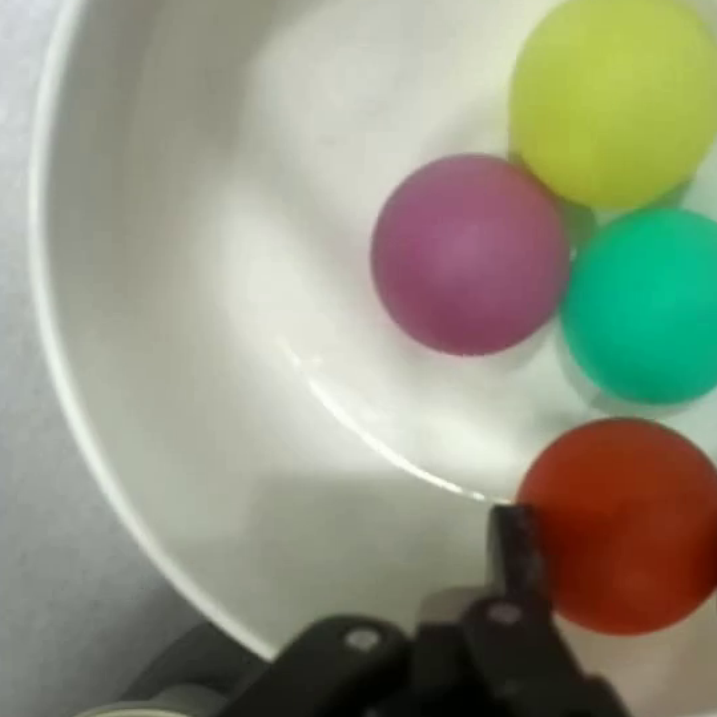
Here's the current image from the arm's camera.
the purple ball at [468, 242] how wide
Reply in plain English.
=> Edge to edge, the purple ball at [468, 242] spans 3.7 centimetres.
